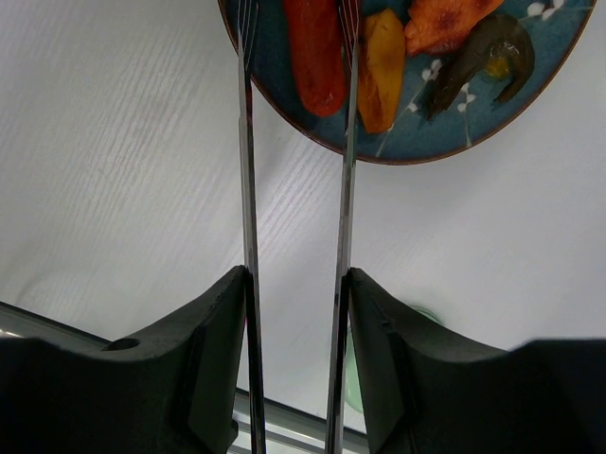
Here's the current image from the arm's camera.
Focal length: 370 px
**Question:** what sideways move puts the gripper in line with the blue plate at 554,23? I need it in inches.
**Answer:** right 5.8

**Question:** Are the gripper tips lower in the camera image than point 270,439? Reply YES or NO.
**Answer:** NO

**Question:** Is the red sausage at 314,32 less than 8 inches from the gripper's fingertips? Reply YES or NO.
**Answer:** YES

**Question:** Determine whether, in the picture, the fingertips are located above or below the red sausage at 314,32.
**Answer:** below

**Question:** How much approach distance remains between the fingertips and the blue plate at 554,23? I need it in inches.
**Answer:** 6.0

